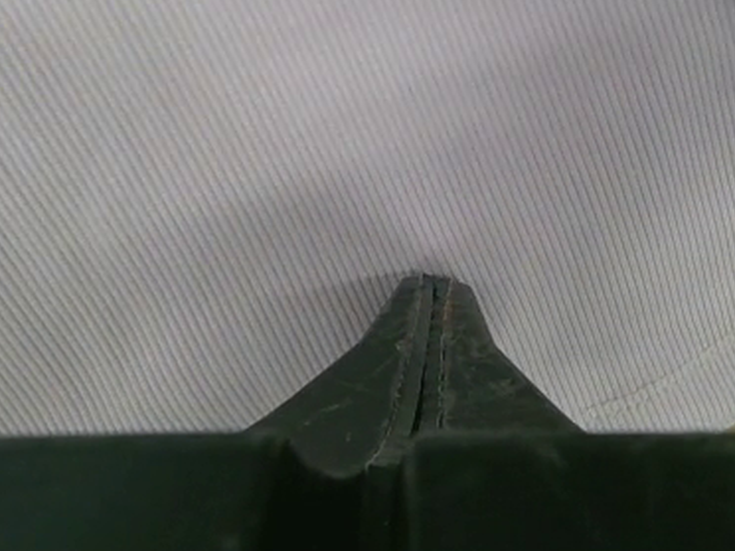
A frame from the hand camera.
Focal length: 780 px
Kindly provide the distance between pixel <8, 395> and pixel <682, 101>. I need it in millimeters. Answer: Roughly 139 mm in a straight line.
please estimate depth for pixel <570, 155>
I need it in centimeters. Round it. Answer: 15 cm from the camera.
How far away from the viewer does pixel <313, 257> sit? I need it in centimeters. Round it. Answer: Depth: 15 cm.
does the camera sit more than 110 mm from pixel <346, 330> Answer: Yes.
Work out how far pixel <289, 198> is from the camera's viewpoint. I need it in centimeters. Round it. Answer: Pixel <289, 198> sits about 14 cm away.
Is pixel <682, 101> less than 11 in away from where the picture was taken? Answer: Yes.
